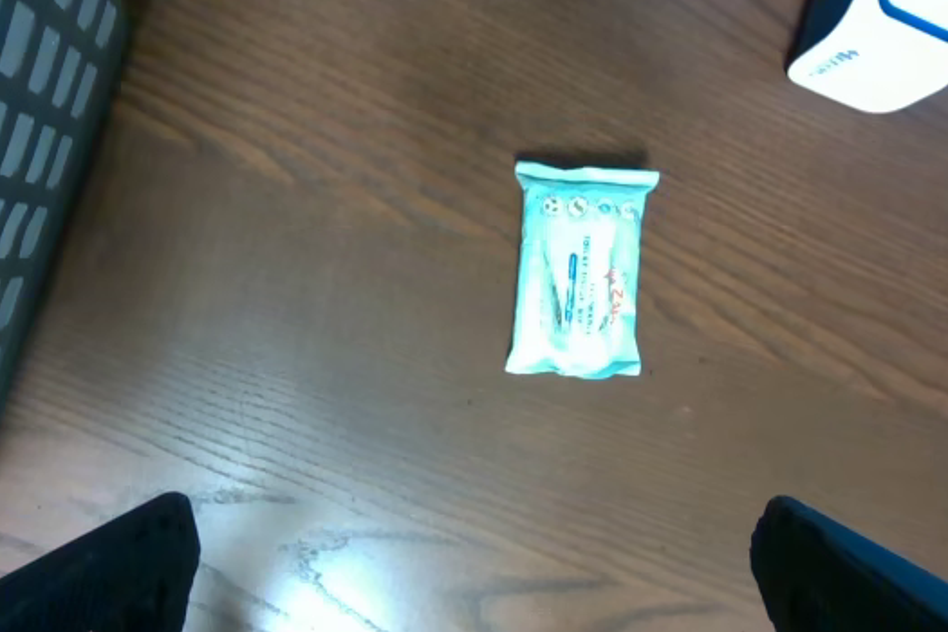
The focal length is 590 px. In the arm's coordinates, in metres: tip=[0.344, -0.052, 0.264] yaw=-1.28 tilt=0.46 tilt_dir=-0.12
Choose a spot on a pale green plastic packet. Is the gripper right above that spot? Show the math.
Pale green plastic packet: at (573, 336)
Where the gripper would land: (381, 357)
Offset right in the picture: about 0.115 m
Offset up in the picture: about 0.015 m
Picture right, in the arm's axes = (cos(yaw), sin(yaw)) = (cos(-1.28), sin(-1.28)) = (0.287, -0.958)
Picture up, in the arm's axes = (-sin(yaw), cos(yaw)) = (0.958, 0.287)
Move = offset right * picture right + offset up * picture up = 0.115 * (0.287, -0.958) + 0.015 * (0.958, 0.287) = (0.047, -0.106) m
Goal = tip + move = (0.344, -0.052) + (0.047, -0.106) = (0.391, -0.158) m
Length of the move = sqrt(0.047^2 + (-0.106)^2) = 0.116 m
Lined up (within 0.02 m)? 0.116 >= 0.02, so no
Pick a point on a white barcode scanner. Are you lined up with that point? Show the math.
White barcode scanner: at (887, 46)
Where the gripper would land: (381, 357)
Offset right in the picture: about 0.297 m
Offset up in the picture: about 0.194 m
Picture right, in the arm's axes = (cos(yaw), sin(yaw)) = (cos(-1.28), sin(-1.28)) = (0.287, -0.958)
Picture up, in the arm's axes = (-sin(yaw), cos(yaw)) = (0.958, 0.287)
Move = offset right * picture right + offset up * picture up = 0.297 * (0.287, -0.958) + 0.194 * (0.958, 0.287) = (0.271, -0.229) m
Goal = tip + move = (0.344, -0.052) + (0.271, -0.229) = (0.615, -0.281) m
Length of the move = sqrt(0.271^2 + (-0.229)^2) = 0.355 m
Lined up (within 0.02 m)? 0.355 >= 0.02, so no
